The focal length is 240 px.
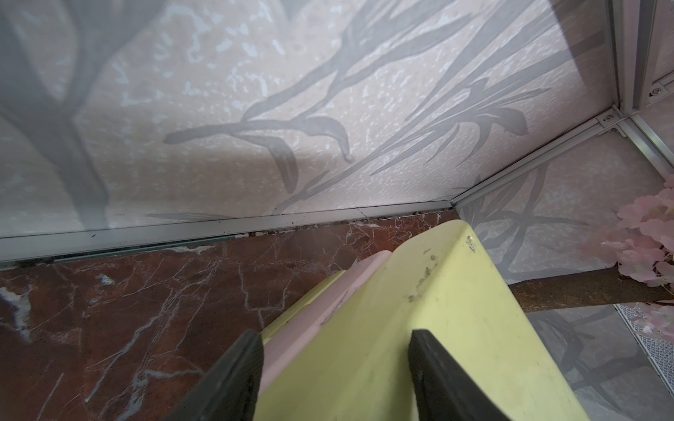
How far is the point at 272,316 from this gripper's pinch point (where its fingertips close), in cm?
22.9

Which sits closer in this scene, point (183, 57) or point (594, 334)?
point (183, 57)

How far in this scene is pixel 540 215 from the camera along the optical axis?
0.610 meters

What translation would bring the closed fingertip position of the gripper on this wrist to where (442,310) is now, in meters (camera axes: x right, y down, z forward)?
(0.053, -0.003, 0.023)

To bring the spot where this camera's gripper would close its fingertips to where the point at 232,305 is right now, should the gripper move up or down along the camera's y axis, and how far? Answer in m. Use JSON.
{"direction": "down", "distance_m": 0.056}

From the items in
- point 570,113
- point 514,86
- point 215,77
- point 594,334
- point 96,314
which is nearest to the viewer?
point 215,77

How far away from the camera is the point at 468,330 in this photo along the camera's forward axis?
12.6cm

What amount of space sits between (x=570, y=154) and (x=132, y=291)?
0.849 metres

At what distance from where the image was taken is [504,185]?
0.664 meters

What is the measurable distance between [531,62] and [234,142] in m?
0.346

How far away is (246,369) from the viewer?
0.079m

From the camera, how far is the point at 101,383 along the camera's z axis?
0.199 m

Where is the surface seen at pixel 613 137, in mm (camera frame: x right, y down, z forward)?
(595, -144, 503)

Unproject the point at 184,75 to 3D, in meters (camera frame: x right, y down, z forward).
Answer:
(-0.100, -0.082, 0.155)

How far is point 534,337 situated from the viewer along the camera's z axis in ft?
0.589

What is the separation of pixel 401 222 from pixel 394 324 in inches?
17.37

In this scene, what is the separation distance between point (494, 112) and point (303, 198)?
0.315 metres

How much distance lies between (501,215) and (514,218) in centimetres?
3.3

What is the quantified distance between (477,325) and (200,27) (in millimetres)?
226

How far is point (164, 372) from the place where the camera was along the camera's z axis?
22.2cm

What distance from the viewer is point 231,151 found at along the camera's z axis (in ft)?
0.760

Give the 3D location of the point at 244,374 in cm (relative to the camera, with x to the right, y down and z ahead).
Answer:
(-3.0, 5.1, 7.8)

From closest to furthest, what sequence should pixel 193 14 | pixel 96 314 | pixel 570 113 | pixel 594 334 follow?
1. pixel 193 14
2. pixel 96 314
3. pixel 570 113
4. pixel 594 334

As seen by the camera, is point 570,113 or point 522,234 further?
point 522,234

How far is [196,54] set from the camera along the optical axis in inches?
5.76

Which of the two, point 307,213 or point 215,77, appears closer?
point 215,77

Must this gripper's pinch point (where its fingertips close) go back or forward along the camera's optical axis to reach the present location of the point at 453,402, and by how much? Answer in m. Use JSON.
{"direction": "back", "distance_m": 0.034}
